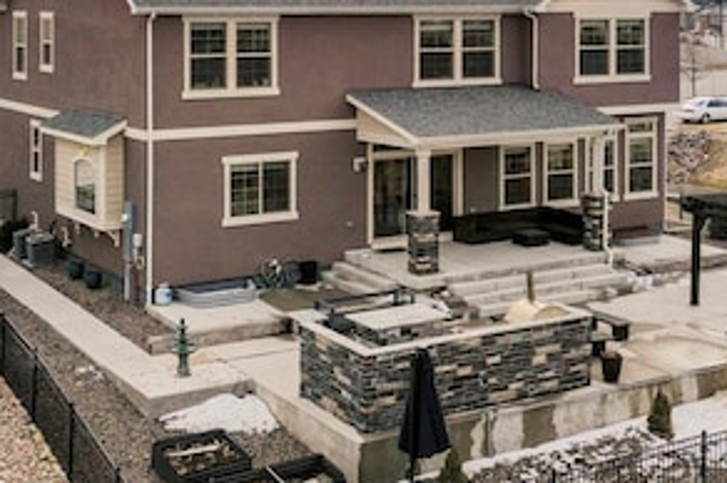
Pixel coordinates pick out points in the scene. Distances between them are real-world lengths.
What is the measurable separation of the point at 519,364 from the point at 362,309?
2.83m

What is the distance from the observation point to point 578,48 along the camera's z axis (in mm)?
26838

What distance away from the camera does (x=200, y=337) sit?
20.9 metres

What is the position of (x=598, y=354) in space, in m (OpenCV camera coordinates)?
(3.84, 1.85, 19.01)

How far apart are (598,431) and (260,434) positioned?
16.3 ft

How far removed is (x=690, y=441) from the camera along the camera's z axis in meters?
16.5

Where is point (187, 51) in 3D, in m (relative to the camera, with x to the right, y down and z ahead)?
(-3.37, -3.69, 23.00)

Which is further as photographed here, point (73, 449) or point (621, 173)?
point (621, 173)

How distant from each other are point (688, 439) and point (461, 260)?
26.7ft

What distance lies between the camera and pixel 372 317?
17.2 metres

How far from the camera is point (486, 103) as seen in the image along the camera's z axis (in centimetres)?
2520

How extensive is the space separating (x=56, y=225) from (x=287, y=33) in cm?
820

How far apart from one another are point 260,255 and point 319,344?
23.4 ft

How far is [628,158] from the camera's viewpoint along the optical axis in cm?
2779

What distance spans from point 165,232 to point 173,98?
8.48 feet

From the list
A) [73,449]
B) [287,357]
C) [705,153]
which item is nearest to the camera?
[73,449]

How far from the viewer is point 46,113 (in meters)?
28.5

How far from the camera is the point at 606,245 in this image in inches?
982

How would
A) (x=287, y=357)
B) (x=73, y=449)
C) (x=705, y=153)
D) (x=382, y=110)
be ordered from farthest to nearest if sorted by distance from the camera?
(x=705, y=153) → (x=382, y=110) → (x=287, y=357) → (x=73, y=449)

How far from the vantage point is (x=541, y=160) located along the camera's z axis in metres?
26.6

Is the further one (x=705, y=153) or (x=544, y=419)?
(x=705, y=153)

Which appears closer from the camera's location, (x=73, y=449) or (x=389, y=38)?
(x=73, y=449)

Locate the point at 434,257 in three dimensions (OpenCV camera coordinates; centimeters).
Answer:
(140, 31, 2302)
